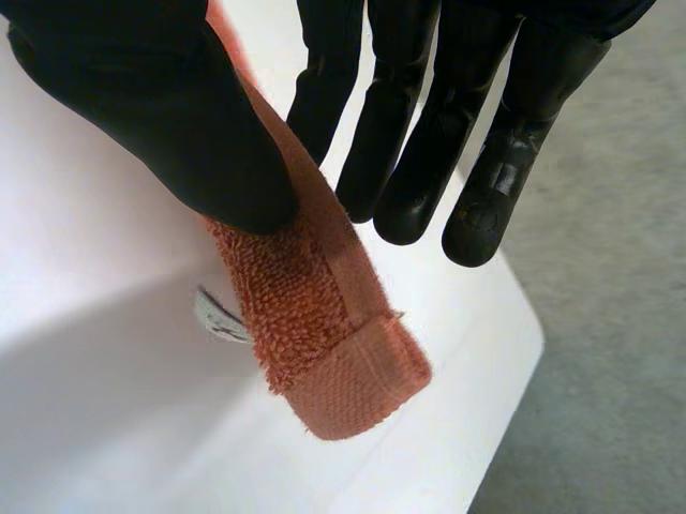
### depth from camera for the spot at (647, 263)
Measure in inches. Just the number.
23.9

### Determine whether the spot at (506, 479) or the spot at (142, 194) is closer to the camera.
spot at (142, 194)

### What's the depth of the spot at (629, 34) in this frame? Measure in inches. Just the number.
21.2

